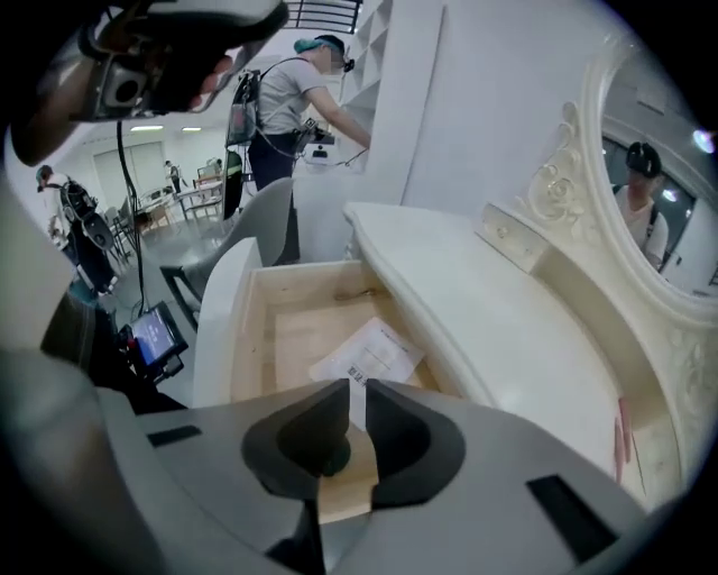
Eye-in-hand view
Operator: which of the card at pixel (370, 353) and the spot at pixel (406, 294) does the camera see from farther away
Tell me briefly.
Robot: It's the card at pixel (370, 353).
Operator: which of the spot at pixel (408, 280) and the spot at pixel (480, 242) does the camera see from farther away
Tell me briefly.
Robot: It's the spot at pixel (480, 242).
Operator: which of the spot at pixel (273, 262) and the spot at pixel (469, 367) does the camera see from farther away
Tell me briefly.
Robot: It's the spot at pixel (273, 262).
Operator: which of the spot at pixel (318, 399) and the spot at pixel (371, 239) does the camera see from farther away
Tell me briefly.
Robot: It's the spot at pixel (371, 239).
